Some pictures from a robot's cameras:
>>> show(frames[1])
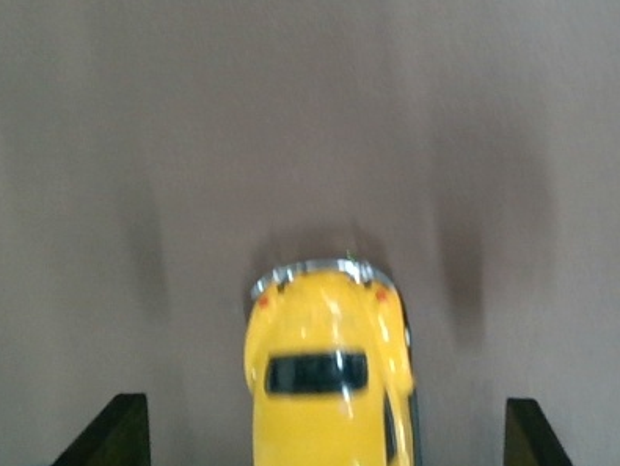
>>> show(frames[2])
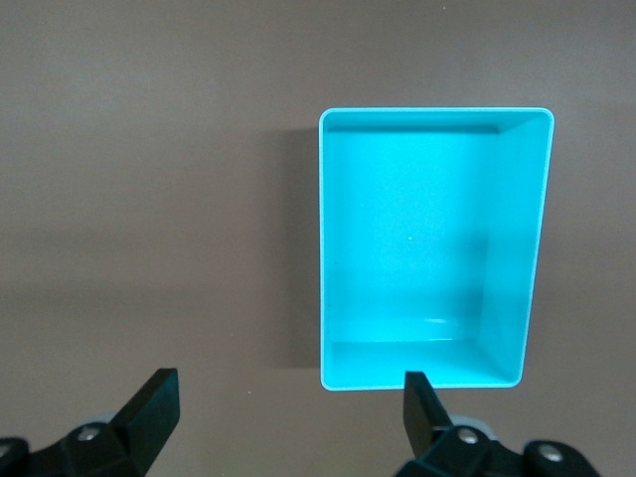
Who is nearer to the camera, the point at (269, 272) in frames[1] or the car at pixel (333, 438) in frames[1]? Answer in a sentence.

It looks like the car at pixel (333, 438) in frames[1] is nearer.

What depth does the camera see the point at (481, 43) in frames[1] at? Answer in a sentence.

It's about 6.1 inches away.

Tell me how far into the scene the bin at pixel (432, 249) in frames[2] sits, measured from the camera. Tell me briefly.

20.3 inches or so.

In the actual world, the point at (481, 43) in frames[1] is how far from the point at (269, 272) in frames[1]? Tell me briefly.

Approximately 3.4 inches.

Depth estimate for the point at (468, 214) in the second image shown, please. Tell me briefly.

19.9 inches.

